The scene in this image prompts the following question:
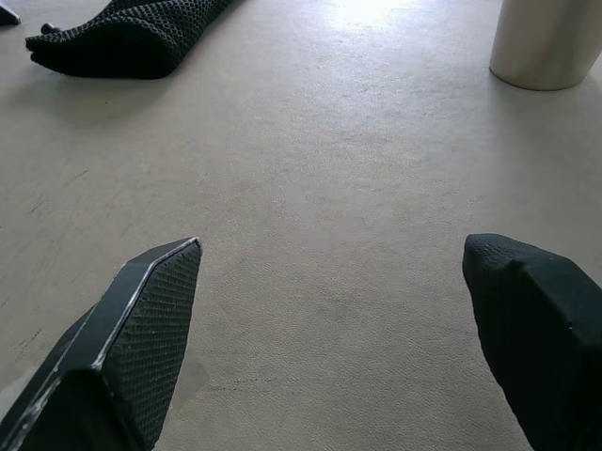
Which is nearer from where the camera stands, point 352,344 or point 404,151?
point 352,344

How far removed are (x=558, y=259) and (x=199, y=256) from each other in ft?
0.269

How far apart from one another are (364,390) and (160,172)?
0.436ft

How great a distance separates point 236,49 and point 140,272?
0.738 feet

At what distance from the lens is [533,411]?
0.222 ft

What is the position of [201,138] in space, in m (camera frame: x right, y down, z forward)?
(-0.050, -0.046, 0.191)

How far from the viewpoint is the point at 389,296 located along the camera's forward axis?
0.412 ft

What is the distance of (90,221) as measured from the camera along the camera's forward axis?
0.531ft

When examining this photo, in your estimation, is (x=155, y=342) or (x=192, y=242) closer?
(x=155, y=342)

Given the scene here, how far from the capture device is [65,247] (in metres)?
0.153

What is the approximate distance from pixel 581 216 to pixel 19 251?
22.7 centimetres

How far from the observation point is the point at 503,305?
0.249ft

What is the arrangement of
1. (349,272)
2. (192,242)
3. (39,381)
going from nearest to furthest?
(39,381), (192,242), (349,272)

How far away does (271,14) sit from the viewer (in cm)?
28.6

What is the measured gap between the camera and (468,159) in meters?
0.167

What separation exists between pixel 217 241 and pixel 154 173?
58 mm

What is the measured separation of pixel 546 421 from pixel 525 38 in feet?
0.623

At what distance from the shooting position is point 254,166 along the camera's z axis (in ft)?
0.568

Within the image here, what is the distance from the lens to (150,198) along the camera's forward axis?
0.547 ft

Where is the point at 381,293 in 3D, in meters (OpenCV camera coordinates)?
(0.028, 0.022, 0.126)

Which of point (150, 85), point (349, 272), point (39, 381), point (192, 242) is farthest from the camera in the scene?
point (150, 85)

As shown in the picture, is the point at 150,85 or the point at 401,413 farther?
the point at 150,85

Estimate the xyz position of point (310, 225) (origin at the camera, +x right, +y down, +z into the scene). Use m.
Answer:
(0.005, -0.001, 0.148)
